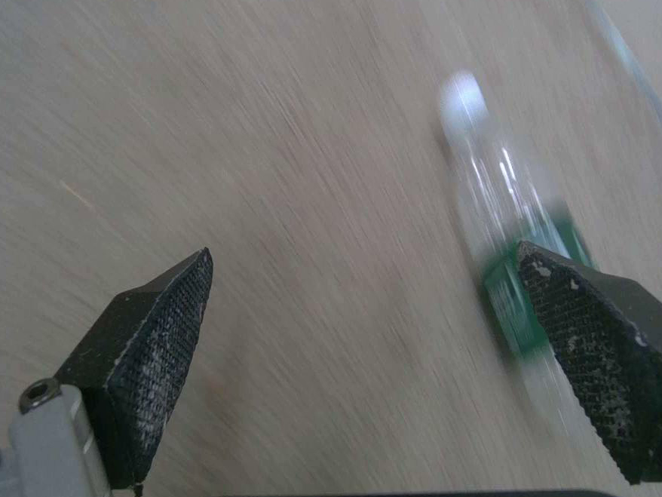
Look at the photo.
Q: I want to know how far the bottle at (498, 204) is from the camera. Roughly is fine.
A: 0.25m.
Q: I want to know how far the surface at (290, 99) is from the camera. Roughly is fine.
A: 0.21m.
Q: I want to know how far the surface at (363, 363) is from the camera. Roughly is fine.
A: 0.20m.
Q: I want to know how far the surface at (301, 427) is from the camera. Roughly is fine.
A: 0.18m.
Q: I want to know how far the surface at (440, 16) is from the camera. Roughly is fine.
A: 0.30m.
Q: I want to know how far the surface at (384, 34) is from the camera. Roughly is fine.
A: 0.26m.
